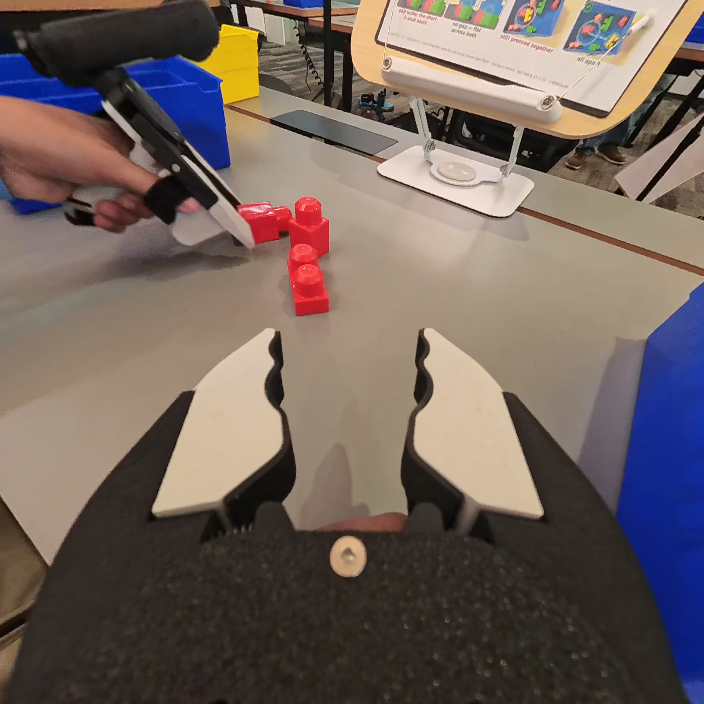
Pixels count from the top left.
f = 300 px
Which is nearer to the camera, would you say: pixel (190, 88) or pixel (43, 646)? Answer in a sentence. I'd say pixel (43, 646).
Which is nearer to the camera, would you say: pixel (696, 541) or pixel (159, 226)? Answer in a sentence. I'd say pixel (696, 541).
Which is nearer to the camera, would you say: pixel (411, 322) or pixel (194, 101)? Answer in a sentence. I'd say pixel (411, 322).
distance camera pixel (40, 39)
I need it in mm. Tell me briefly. About 196 mm from the camera.
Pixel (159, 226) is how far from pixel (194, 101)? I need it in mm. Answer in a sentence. I get 173 mm.
